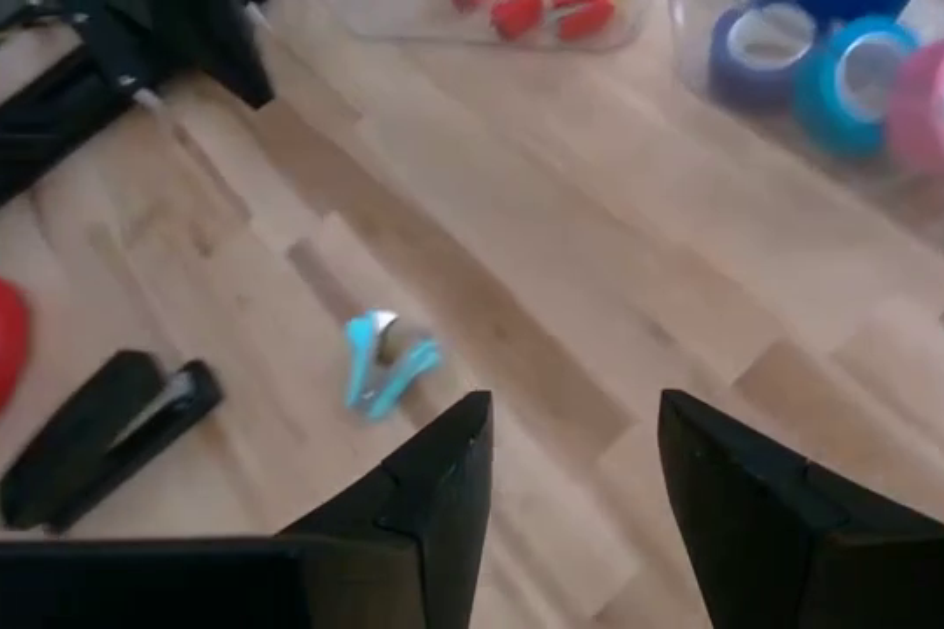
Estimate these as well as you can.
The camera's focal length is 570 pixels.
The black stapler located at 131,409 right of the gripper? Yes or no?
no
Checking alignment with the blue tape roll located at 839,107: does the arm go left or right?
right
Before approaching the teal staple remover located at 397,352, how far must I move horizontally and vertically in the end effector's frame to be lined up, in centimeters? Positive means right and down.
-8.5, 7.8
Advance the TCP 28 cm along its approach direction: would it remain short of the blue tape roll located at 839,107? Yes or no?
no
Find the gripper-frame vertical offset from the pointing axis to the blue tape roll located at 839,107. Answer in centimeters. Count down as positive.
-5.4
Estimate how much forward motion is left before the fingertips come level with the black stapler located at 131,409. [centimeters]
16.9
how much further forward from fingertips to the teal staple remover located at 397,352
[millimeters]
200
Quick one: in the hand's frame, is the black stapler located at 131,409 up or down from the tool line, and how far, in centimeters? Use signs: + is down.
9.8
